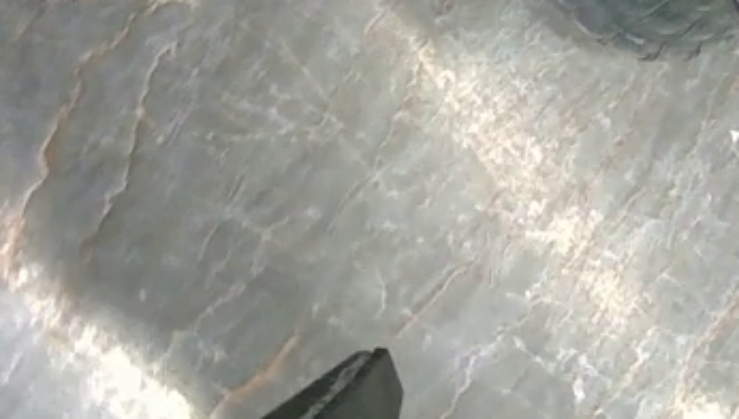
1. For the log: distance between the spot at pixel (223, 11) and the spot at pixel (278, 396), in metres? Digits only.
0.133
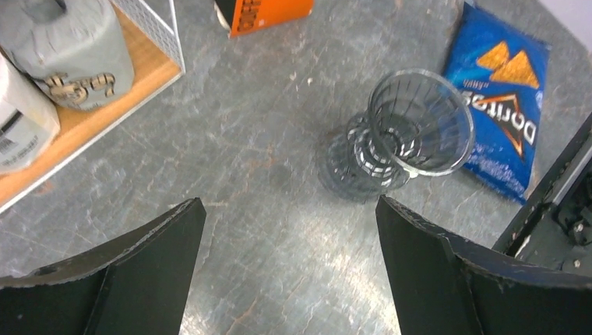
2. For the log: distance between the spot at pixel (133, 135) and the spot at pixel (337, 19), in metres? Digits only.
0.346
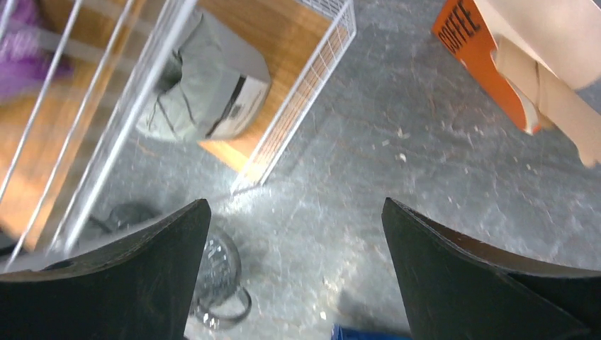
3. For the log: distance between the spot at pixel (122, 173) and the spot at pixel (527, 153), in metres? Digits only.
0.470
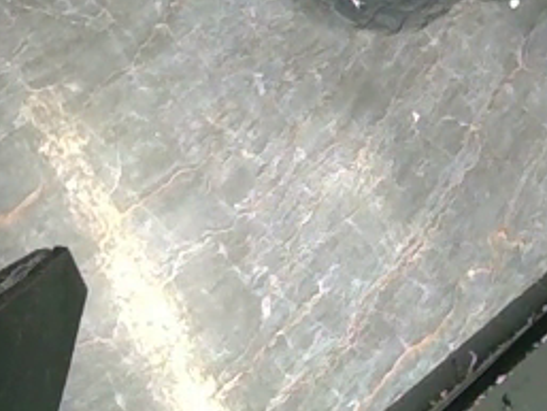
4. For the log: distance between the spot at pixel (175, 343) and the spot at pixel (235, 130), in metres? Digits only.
0.097
